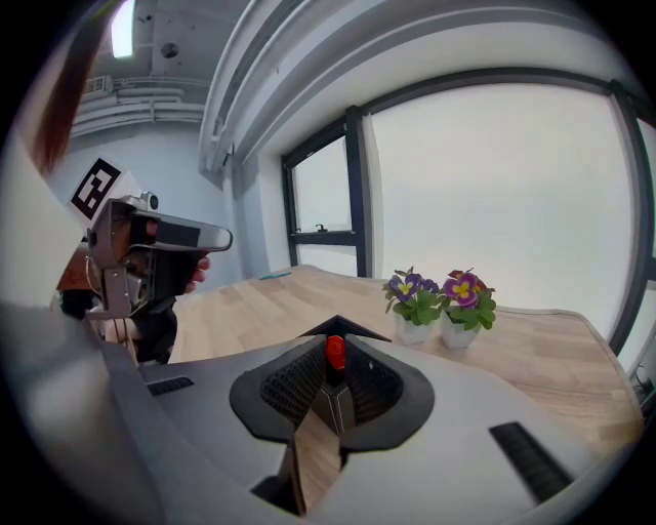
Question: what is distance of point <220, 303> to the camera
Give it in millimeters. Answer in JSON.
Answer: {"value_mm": 522}

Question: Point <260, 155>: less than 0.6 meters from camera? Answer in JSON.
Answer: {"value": false}

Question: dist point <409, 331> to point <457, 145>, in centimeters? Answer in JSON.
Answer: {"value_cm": 88.7}

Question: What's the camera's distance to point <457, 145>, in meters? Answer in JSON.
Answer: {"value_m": 0.534}

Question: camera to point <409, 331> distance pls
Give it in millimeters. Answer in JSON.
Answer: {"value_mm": 261}

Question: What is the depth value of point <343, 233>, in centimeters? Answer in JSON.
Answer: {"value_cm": 110.8}

